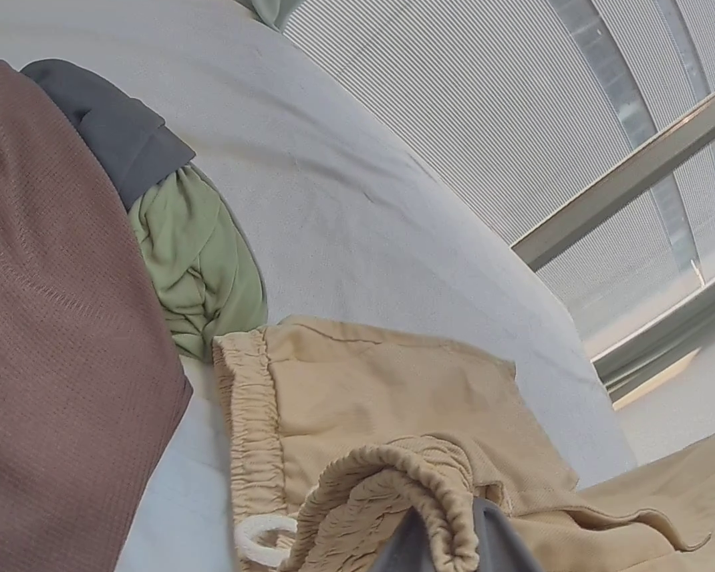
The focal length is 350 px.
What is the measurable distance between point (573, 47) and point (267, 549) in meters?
1.46

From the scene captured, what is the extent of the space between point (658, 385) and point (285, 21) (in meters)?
2.46

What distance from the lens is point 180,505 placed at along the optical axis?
0.491 ft

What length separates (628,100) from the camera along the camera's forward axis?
100.2 cm

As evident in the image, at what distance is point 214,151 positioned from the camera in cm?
34.8

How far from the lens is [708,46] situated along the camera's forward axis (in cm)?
77.5

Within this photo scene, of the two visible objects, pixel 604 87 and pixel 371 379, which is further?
pixel 604 87

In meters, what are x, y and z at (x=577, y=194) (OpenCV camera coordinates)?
(0.931, -0.425, 1.292)

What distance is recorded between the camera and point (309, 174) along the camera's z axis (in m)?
0.46

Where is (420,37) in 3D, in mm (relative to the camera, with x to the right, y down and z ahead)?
(158, -794, 973)

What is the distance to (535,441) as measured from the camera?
0.41m

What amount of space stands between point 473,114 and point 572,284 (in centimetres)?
96.6

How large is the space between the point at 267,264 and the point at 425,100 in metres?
1.04

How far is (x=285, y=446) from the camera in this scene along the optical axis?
0.19 metres

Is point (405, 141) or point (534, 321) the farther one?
point (405, 141)

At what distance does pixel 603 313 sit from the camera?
5.266 feet

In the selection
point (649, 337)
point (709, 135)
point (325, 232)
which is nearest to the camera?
point (325, 232)

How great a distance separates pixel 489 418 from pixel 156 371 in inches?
13.09

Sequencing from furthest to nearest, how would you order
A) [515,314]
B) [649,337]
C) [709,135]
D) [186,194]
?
[649,337] > [709,135] > [515,314] > [186,194]

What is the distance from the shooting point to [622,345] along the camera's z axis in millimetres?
1622

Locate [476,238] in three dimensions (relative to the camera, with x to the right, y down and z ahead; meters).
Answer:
(0.339, -0.143, 0.970)

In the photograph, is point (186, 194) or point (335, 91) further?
point (335, 91)

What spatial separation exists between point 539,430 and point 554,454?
1.76 inches
